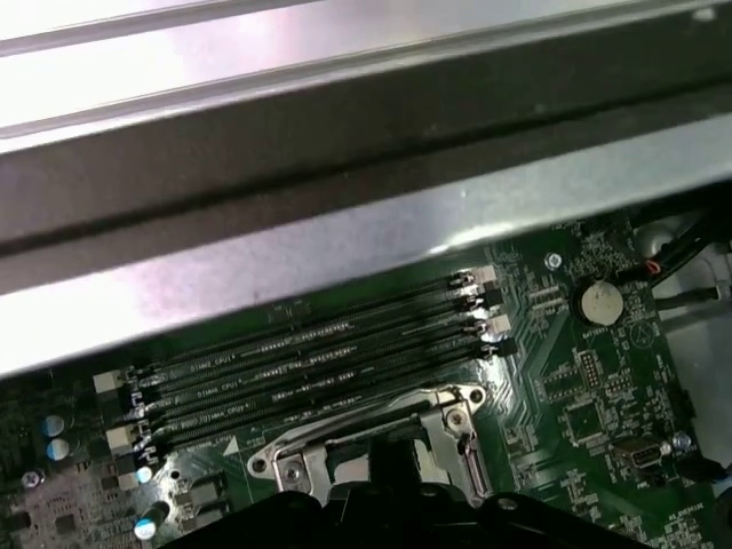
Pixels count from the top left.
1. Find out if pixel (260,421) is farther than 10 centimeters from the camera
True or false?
true
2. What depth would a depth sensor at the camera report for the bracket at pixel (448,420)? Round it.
19 centimeters
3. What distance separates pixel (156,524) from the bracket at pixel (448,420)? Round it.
12 centimeters
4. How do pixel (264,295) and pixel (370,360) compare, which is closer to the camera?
pixel (264,295)
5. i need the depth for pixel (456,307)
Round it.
19 centimeters
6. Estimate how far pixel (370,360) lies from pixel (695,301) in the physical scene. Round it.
18 centimeters
